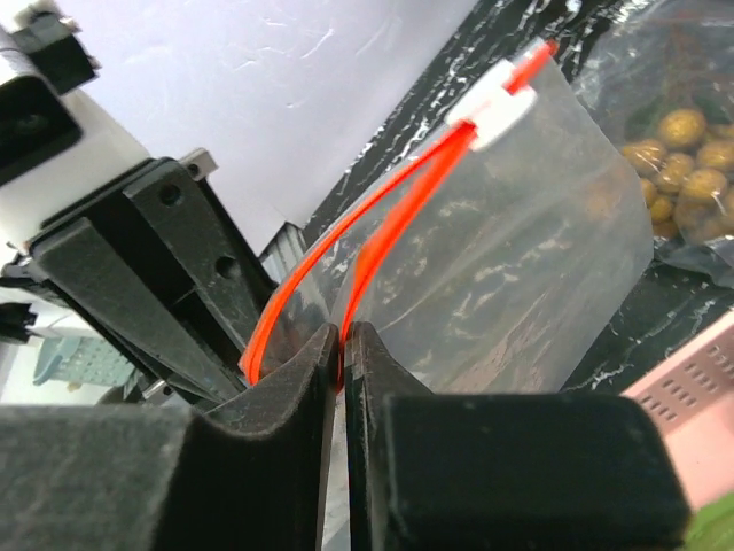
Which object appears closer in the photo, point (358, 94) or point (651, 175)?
point (651, 175)

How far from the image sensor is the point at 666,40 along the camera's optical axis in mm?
352

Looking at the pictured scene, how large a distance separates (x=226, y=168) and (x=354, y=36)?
275 mm

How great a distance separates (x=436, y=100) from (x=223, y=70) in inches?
11.80

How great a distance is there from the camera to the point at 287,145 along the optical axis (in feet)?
2.345

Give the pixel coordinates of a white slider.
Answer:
[500, 114]

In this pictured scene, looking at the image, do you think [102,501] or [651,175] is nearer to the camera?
[102,501]

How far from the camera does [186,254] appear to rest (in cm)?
16.7

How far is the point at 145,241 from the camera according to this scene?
169 millimetres

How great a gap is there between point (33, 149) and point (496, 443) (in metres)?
0.182

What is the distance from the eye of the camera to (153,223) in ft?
0.533

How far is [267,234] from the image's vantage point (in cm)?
81.0

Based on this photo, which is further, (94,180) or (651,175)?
(651,175)

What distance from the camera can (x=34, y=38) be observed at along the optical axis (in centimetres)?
13.2

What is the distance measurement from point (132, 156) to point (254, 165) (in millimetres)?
571

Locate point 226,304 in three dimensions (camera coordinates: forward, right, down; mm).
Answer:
(171, -53, 9)

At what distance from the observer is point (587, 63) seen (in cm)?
46.3

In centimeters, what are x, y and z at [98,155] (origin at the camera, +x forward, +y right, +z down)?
(16.6, -10.0, -4.6)
